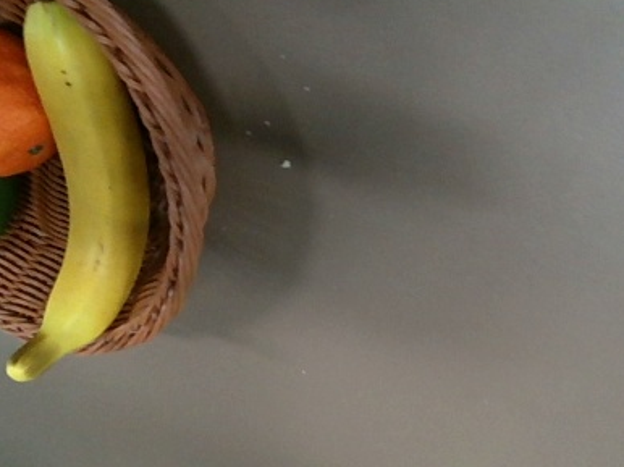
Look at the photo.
Operator: Is it more than 70 cm from the camera to the banana at <88, 188>? Write 1 for yes and 0 for no.
Robot: 0
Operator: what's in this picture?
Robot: a brown woven basket holding a yellow banana, an orange fruit and something green that's mostly cut off, sitting on a plain grey surface.
Operator: Range to the point at <0, 62> in cm? Leave out the unit.
Robot: 33.8
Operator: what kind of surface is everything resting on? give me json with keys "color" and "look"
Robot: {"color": "grey", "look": "plain and flat with a few small white specks"}
